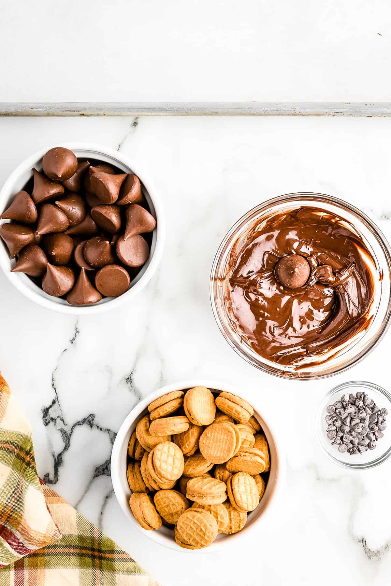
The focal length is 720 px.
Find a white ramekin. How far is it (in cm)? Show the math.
Location: (165, 531)
Edges: (114, 441), (276, 498)
Size in pixels = √((276 − 114)² + (498 − 441)²) = 172 px
Real size ≈ 10.8 cm
Distance = focal length × real size ÷ size in pixels = 720 × 10.8 ÷ 172 = 45.2 cm
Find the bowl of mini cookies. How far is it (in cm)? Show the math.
Location: (195, 465)
Edges: (149, 537), (242, 392)
Size in pixels = √((242 − 149)² + (537 − 392)²) = 172 px
Real size ≈ 10.7 cm
Distance = focal length × real size ÷ size in pixels = 720 × 10.7 ÷ 172 = 44.8 cm
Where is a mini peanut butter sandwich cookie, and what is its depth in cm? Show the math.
Location: (195, 529)
Edges: (175, 539), (215, 519)
Size in pixels = √((215 − 175)² + (539 − 519)²) = 45 px
Real size ≈ 2.7 cm
Distance = focal length × real size ÷ size in pixels = 720 × 2.7 ÷ 45 = 43.2 cm
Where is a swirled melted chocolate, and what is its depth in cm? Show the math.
Location: (308, 303)
Edges: (267, 358), (333, 216)
Size in pixels = √((333 − 267)² + (358 − 216)²) = 157 px
Real size ≈ 10.2 cm
Distance = focal length × real size ÷ size in pixels = 720 × 10.2 ÷ 157 = 46.8 cm
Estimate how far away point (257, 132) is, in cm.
49.1
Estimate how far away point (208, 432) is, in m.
0.45
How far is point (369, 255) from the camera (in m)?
0.47
